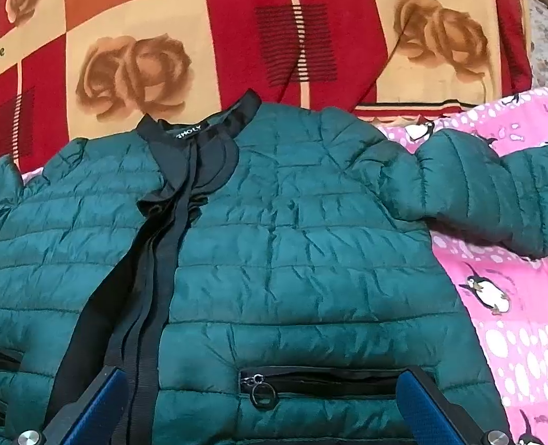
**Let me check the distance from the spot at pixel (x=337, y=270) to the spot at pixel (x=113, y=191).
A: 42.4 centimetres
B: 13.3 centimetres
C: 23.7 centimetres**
C

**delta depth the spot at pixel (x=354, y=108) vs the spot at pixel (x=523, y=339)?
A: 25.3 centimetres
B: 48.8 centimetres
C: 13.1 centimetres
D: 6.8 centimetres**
A

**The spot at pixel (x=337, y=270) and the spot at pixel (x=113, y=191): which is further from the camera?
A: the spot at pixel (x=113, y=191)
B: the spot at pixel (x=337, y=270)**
A

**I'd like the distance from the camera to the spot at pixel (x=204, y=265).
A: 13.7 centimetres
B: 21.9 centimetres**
B

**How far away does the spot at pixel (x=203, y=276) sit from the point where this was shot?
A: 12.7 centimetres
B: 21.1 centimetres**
B

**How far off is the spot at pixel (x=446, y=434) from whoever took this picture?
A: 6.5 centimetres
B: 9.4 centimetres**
A

